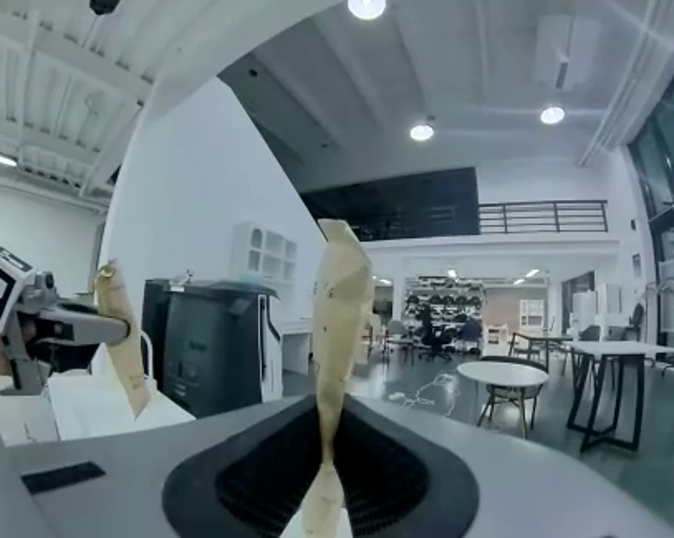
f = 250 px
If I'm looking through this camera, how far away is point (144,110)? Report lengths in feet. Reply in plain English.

In camera coordinates, point (144,110) has a depth of 4.0 feet.

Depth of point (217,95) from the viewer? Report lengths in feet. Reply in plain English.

The camera sees point (217,95) at a depth of 8.6 feet.

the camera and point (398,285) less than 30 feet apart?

yes

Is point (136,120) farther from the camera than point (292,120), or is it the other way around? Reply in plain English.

For point (136,120) versus point (292,120), the deeper object is point (292,120).

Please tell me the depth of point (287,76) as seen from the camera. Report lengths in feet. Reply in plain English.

Point (287,76) appears at a camera distance of 16.9 feet.

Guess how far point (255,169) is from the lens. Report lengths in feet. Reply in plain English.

Point (255,169) has a depth from the camera of 10.7 feet.

